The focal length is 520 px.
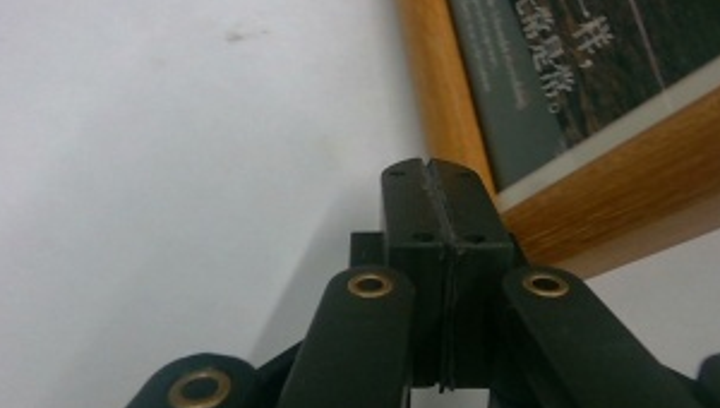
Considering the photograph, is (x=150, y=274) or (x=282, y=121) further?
(x=282, y=121)

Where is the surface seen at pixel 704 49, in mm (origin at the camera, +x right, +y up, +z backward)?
(52, 23, -76)

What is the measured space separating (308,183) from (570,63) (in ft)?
0.207

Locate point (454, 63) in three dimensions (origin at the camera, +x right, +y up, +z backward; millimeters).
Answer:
(21, 31, -116)

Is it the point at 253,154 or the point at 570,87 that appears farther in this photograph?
the point at 253,154

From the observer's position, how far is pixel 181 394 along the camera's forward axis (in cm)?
5.9

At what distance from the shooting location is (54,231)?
114 millimetres

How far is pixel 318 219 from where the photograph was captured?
0.395 ft

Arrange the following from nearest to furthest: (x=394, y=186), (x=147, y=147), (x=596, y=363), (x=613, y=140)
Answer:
(x=596, y=363)
(x=613, y=140)
(x=394, y=186)
(x=147, y=147)

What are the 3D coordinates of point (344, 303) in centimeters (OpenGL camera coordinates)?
(-0.2, -1.4, -7.2)

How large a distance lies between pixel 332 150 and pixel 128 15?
6.6 centimetres

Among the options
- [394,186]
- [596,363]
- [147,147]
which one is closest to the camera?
[596,363]

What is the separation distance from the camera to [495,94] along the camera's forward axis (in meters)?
0.105

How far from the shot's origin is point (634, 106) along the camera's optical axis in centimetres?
8.1

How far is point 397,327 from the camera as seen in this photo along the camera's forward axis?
0.067m

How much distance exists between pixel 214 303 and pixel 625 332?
0.079 metres

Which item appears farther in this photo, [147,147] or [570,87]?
[147,147]

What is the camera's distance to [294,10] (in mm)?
148

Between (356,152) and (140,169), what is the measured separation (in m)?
0.050

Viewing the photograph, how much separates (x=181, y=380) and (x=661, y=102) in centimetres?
8.1

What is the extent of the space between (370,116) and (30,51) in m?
0.085

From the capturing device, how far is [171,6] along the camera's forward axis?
14.4 centimetres

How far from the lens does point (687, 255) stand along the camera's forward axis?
0.125 meters
